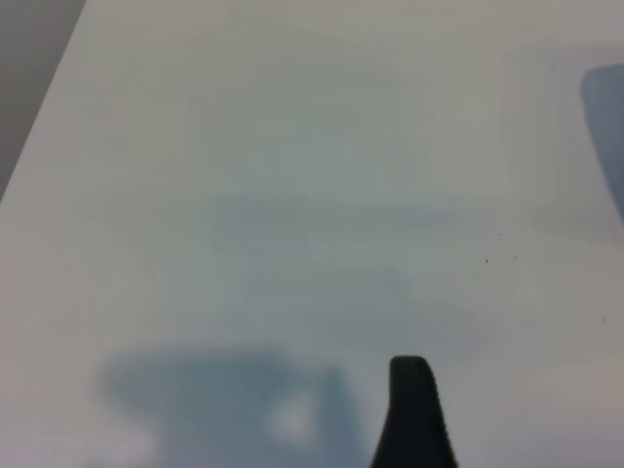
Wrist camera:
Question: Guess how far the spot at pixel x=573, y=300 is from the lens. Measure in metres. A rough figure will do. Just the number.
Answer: 0.27

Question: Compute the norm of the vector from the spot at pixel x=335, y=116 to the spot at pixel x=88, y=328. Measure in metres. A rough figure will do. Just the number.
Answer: 0.20

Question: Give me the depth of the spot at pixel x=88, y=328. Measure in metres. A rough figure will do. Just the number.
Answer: 0.26

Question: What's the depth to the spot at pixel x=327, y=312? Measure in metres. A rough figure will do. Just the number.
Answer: 0.27

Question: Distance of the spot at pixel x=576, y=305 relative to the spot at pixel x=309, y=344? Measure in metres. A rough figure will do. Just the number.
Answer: 0.15

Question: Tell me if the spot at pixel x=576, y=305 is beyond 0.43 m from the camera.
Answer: No

